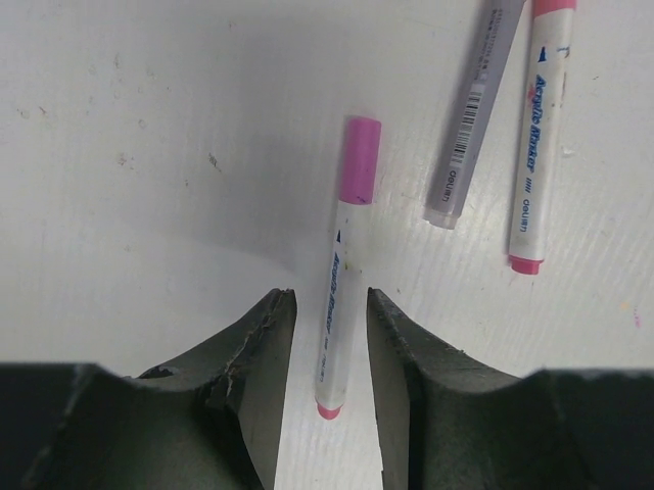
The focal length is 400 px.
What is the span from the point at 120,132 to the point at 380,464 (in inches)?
7.12

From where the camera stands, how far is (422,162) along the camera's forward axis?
15.2 cm

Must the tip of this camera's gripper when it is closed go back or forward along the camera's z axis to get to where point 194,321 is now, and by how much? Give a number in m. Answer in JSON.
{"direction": "forward", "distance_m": 0.019}

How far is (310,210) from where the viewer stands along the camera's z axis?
15.6 cm

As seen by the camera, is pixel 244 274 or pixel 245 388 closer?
pixel 245 388

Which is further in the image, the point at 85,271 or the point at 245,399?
the point at 85,271

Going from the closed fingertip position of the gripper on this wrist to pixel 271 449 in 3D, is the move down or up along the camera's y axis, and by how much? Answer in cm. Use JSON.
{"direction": "down", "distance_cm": 3.6}

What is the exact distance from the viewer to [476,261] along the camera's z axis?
161 mm

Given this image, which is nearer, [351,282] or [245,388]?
[245,388]

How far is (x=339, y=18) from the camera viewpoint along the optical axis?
140 mm

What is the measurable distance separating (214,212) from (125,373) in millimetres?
83

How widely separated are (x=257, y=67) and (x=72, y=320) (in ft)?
0.422

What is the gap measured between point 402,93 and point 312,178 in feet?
0.148

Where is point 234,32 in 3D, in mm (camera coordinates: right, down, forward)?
(-33, -77, 141)

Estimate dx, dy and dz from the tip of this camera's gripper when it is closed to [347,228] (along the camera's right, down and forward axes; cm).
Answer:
(0.8, -2.6, 0.9)

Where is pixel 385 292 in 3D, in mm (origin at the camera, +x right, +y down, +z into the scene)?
(24, 18, 165)

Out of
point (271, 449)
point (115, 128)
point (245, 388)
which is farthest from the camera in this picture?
point (115, 128)

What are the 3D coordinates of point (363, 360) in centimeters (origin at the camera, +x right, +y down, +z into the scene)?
(1.5, 4.8, 17.2)

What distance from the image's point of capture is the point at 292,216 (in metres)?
0.157

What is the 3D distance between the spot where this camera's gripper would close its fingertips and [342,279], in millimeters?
16

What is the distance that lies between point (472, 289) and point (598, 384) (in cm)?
13.7

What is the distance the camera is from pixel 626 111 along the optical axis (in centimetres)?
14.7

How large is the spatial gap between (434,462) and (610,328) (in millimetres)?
149

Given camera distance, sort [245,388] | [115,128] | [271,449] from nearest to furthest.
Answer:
[245,388]
[271,449]
[115,128]

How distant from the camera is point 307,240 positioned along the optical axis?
0.159 m

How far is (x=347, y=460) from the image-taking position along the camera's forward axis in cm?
18.5

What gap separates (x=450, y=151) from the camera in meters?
0.145
